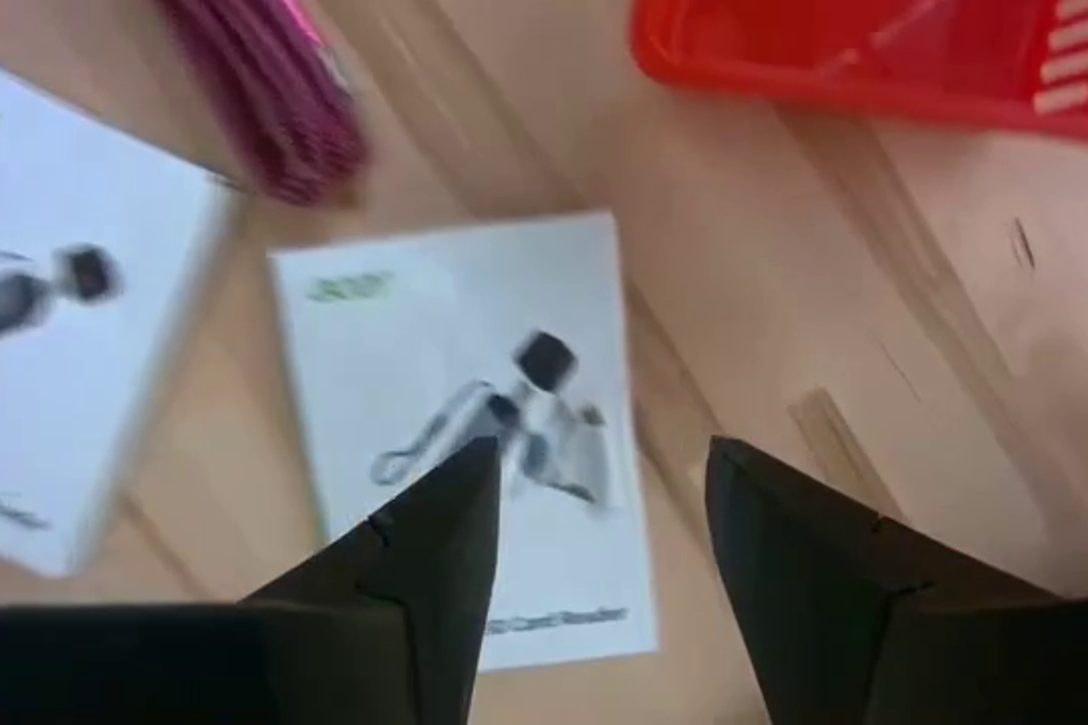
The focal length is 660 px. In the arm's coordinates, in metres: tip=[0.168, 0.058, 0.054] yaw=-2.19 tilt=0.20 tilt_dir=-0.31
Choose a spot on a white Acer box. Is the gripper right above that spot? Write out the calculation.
White Acer box: at (65, 220)
Where the gripper would land: (607, 386)
Error right in the image ≈ -0.138 m
Error up in the image ≈ 0.043 m
Image right, in the arm's axes = (cos(yaw), sin(yaw)) = (cos(-2.19), sin(-2.19)) = (-0.580, -0.814)
Image up, in the arm's axes = (-sin(yaw), cos(yaw)) = (0.814, -0.580)
Move = error right × image right + error up × image up = -0.138 × (-0.580, -0.814) + 0.043 × (0.814, -0.580) = (0.115, 0.087) m
Target = tip + move = (0.168, 0.058) + (0.115, 0.087) = (0.283, 0.145) m
Length of the move = √(0.115² + 0.087²) = 0.144 m
Lined up (within 0.02 m)? 0.144 ≥ 0.02, so no
